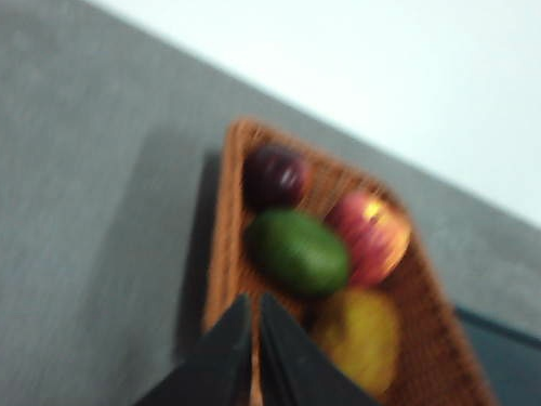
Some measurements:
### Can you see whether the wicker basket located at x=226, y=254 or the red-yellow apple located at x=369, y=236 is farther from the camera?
The red-yellow apple.

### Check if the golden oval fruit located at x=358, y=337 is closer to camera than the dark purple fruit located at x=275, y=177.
Yes.

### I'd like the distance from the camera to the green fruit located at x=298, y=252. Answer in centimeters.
34.8 centimetres.

